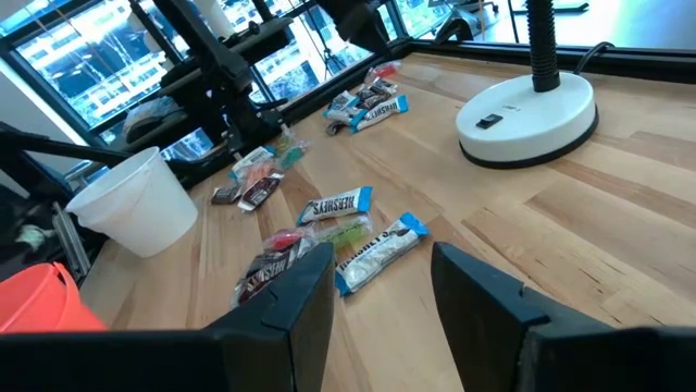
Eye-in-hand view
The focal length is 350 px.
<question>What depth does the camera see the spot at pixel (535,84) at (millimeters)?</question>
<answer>Relative to the camera, the spot at pixel (535,84) sits at a depth of 345mm.</answer>
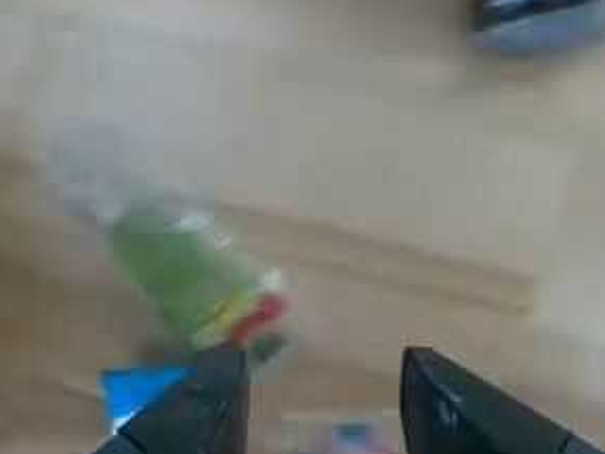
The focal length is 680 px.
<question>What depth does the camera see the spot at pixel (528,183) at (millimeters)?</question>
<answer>Relative to the camera, the spot at pixel (528,183) sits at a depth of 172mm.</answer>
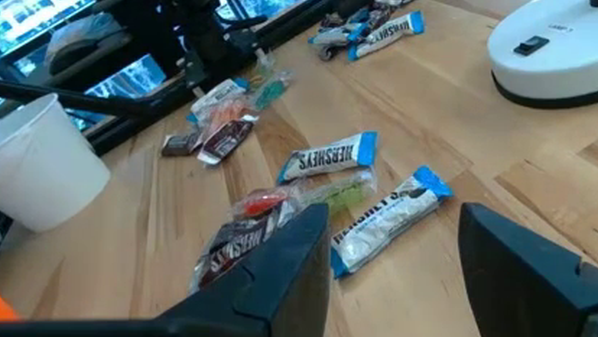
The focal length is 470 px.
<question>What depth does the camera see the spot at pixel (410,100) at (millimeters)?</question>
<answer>Relative to the camera, the spot at pixel (410,100) sits at a depth of 410mm.</answer>
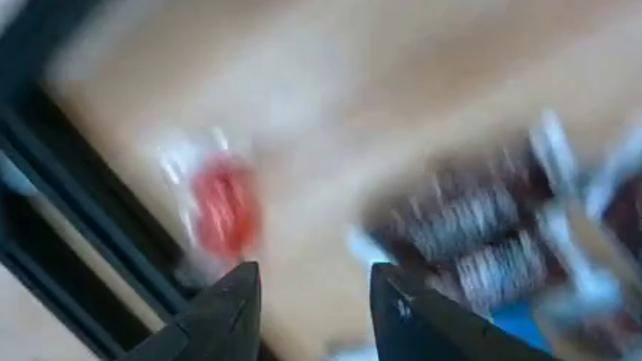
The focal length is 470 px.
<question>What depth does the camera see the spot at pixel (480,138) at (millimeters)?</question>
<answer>Relative to the camera, the spot at pixel (480,138) sits at a depth of 163mm.</answer>
